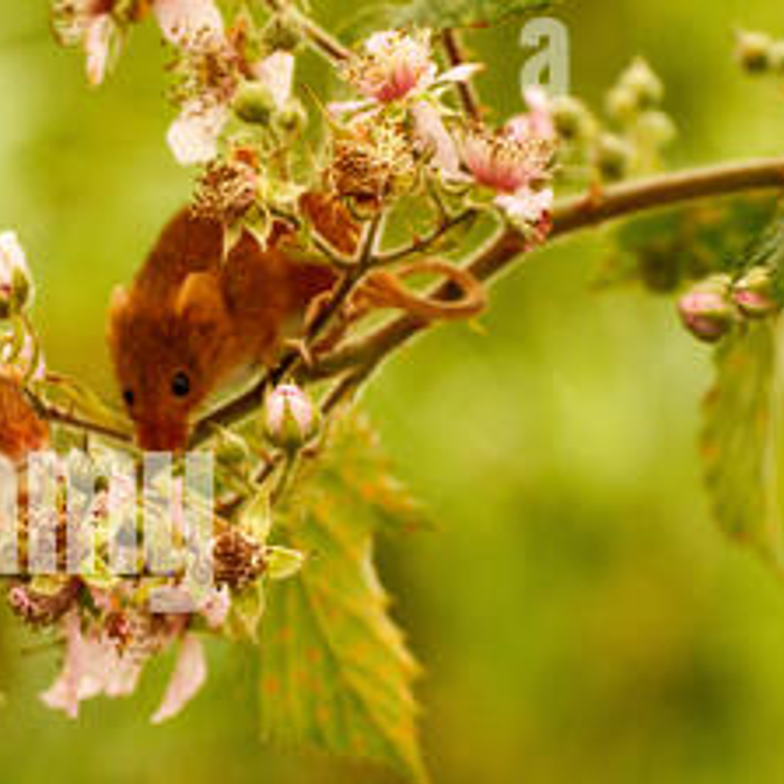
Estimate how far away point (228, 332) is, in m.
0.721
